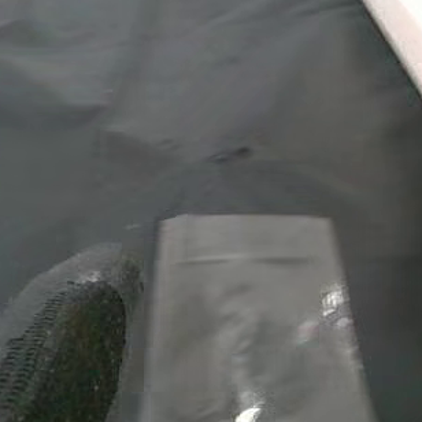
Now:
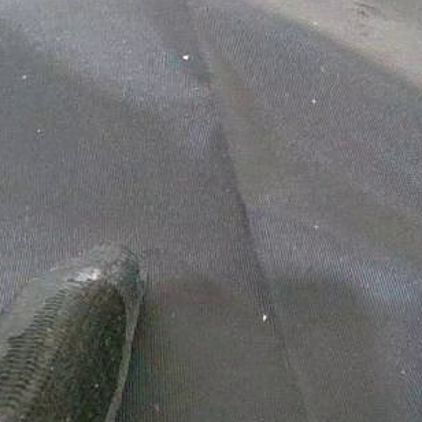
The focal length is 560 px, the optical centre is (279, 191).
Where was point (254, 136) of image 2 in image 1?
[196, 140]
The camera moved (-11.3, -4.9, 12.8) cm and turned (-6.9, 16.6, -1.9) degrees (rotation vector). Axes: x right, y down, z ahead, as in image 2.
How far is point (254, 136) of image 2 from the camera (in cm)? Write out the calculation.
Match in image 1: (196, 140)
Lens distortion: small
Without the rotation = (196, 140) rotated by (6.9, -16.6, 1.9) degrees = (17, 56)
Parallax in x = 17 - 254 = -237 px
Pixels from centre = 17 - 279 = -262 px
Depth = (focal length · move right - pixels from centre · move ahead) / parallax = (560 · (-11.3) - (-262) · 12.8) / (-237) = (-6328 - (-3353.6)) / (-237) = -2974.4 / (-237) = 12.6 cm
